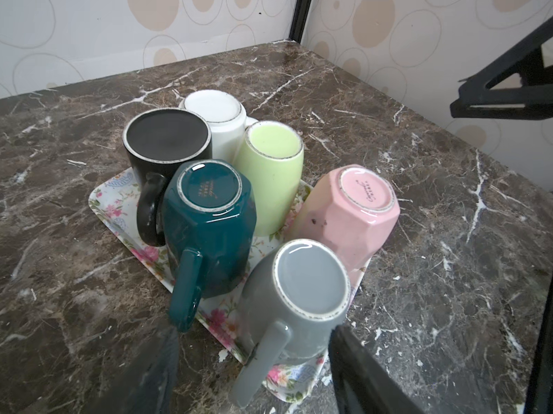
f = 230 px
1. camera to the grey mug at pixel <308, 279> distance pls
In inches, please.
The camera is 6.0 in from the grey mug at pixel <308, 279>.
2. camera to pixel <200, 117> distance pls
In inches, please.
The camera is 9.1 in from pixel <200, 117>.
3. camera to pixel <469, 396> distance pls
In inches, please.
The camera is 9.5 in from pixel <469, 396>.
